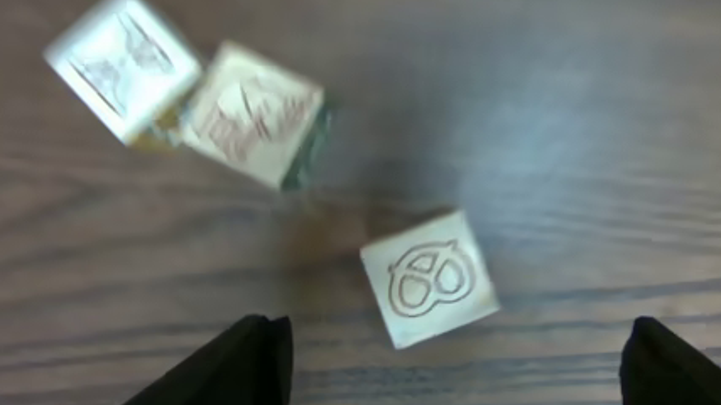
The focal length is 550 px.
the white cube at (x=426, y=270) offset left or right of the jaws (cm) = left by 0.2
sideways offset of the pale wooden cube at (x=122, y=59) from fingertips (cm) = left by 8.4
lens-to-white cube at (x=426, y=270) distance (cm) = 14.6
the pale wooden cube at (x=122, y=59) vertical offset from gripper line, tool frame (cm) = up by 3.0
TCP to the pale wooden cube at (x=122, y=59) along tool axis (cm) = 7.3
